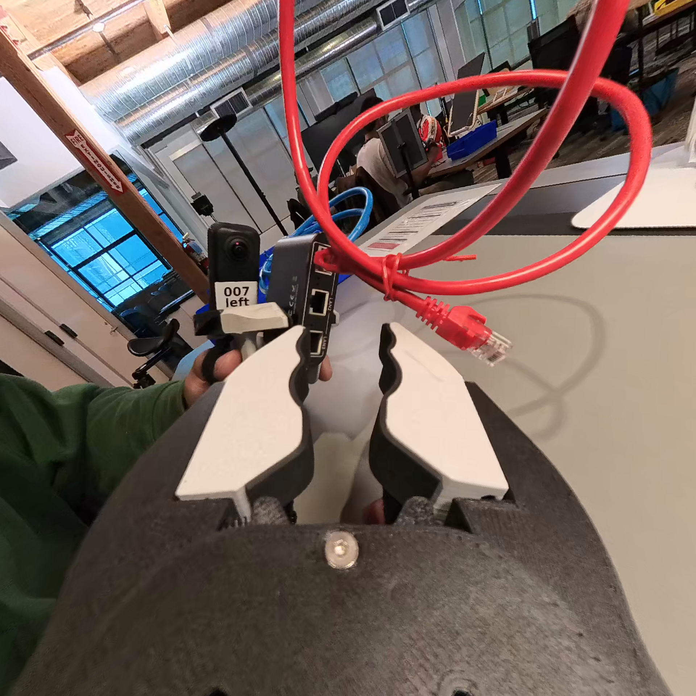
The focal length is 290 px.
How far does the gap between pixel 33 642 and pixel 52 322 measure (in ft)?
11.399

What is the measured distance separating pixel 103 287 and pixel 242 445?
240.99 inches

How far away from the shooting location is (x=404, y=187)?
2.121 meters

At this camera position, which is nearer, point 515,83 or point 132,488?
point 132,488

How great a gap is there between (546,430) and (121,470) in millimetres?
406

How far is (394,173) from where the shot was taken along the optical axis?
197.3cm

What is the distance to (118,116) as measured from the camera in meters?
3.644

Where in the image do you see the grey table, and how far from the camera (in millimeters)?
(602,376), 169 millimeters

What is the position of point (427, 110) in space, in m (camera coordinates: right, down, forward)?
(1.338, -4.021, 4.933)

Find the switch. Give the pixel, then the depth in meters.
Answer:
(305, 290), 0.162 meters

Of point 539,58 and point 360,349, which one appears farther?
point 539,58

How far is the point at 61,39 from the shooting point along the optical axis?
8.915ft

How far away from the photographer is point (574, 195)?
355 mm

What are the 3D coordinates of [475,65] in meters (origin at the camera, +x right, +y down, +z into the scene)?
(0.952, -2.119, 2.187)

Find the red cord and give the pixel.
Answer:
(489, 181)

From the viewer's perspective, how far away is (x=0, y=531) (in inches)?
9.49

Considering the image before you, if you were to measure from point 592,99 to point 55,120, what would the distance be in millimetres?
4851

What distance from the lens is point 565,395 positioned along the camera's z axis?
6.74 inches

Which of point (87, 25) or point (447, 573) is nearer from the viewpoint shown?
point (447, 573)

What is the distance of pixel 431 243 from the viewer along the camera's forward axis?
0.470m
